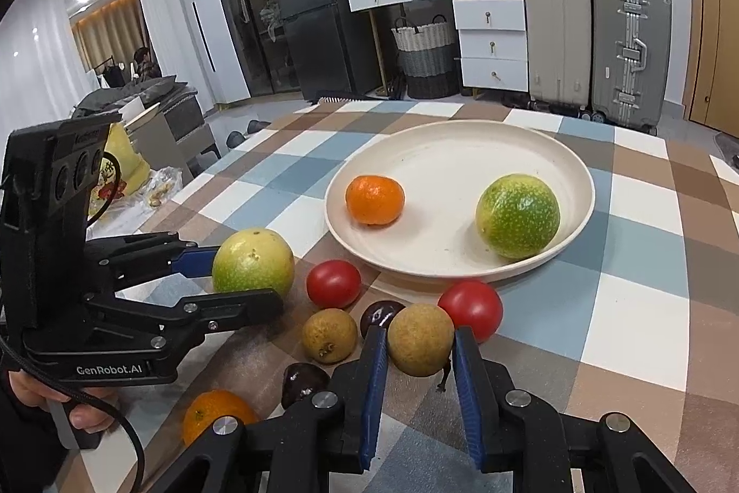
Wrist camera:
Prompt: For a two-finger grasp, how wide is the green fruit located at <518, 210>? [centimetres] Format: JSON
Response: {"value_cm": 5.0}

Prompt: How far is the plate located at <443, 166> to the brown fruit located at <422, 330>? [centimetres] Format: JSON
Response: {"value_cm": 22.3}

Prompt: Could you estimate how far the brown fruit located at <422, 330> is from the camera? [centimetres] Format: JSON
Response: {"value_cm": 11.2}

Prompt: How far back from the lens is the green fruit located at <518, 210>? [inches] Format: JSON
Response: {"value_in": 7.2}

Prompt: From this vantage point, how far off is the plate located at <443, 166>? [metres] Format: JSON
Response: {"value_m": 0.304}

